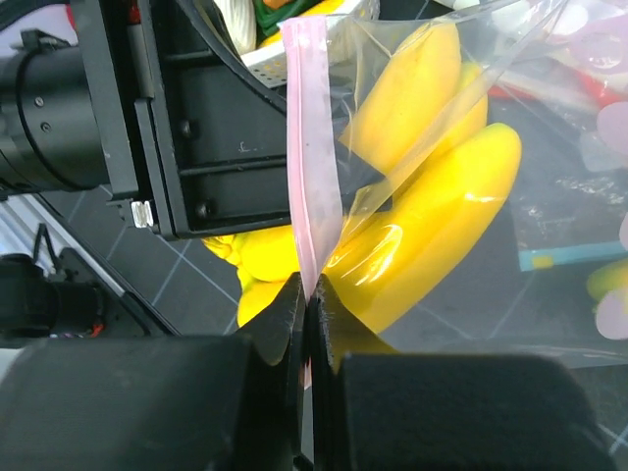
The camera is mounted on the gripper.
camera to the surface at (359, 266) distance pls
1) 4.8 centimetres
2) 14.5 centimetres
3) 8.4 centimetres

2

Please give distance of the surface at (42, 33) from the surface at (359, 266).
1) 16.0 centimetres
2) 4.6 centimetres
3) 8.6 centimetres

1

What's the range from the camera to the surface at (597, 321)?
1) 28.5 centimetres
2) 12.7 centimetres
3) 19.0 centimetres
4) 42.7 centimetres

1

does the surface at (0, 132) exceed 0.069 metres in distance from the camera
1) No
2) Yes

2

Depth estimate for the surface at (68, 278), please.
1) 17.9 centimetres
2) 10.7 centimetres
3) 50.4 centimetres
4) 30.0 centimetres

3

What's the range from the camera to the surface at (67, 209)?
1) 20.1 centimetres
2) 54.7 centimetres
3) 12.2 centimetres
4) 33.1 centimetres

2

